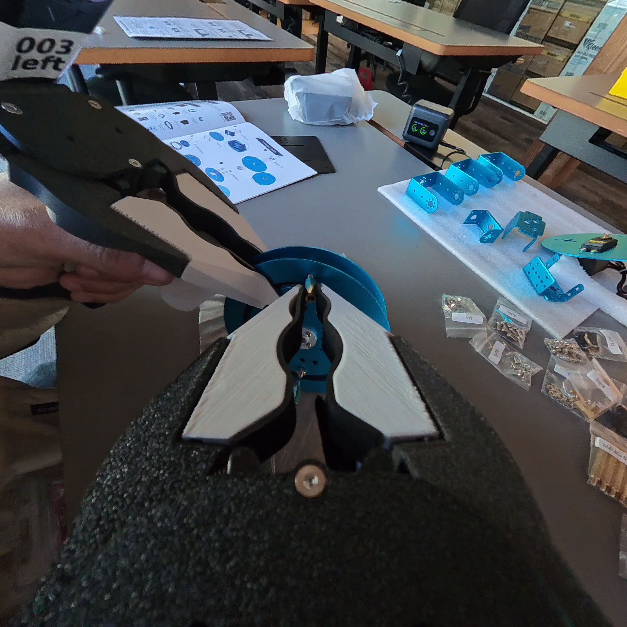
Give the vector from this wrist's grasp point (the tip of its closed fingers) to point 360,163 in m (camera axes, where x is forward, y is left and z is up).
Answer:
(0.315, -0.084, 0.251)

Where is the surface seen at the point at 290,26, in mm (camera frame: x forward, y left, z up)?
(2129, 184, 2319)

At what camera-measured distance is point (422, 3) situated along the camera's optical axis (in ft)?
9.16

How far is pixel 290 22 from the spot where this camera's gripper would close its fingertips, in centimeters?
301.3

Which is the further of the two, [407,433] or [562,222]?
[562,222]

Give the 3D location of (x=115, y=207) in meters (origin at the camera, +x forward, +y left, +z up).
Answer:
(0.122, 0.092, 0.049)

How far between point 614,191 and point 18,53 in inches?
132.09

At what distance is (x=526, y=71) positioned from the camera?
117.61 inches

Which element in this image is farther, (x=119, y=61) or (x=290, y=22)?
(x=290, y=22)

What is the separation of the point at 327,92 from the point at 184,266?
1.830 feet

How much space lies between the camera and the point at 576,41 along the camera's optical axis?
2.59 metres

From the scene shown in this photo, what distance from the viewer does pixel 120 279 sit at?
0.17m

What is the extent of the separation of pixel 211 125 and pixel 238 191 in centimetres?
20.7

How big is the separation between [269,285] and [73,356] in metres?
0.20

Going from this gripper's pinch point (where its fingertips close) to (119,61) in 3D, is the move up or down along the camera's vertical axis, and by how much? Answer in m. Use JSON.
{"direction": "up", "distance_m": 0.653}

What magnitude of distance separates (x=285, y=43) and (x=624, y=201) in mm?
2731

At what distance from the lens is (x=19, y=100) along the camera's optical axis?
4.57 inches

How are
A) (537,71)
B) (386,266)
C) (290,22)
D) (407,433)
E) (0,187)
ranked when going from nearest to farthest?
(407,433)
(0,187)
(386,266)
(290,22)
(537,71)

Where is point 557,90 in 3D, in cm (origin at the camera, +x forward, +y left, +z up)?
(87.3, -80.9, 74.0)

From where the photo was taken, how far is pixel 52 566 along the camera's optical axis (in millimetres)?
157

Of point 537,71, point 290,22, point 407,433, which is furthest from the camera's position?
point 537,71

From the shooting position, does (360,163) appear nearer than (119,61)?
Yes

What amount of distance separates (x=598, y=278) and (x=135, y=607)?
507 mm

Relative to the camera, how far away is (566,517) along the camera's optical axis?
193mm

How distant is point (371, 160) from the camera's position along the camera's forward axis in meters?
0.48

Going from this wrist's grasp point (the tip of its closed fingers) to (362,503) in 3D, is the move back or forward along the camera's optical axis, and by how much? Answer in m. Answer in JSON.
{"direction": "back", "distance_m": 0.104}

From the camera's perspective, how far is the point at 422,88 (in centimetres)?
142.9
